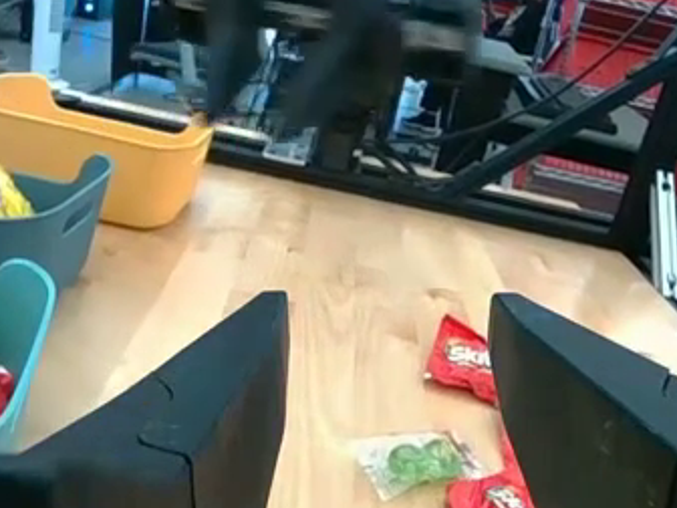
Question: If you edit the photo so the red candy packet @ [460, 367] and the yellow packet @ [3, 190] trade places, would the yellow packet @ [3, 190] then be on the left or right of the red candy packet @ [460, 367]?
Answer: Right

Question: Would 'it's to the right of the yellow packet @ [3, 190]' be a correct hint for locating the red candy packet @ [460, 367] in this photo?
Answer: Yes

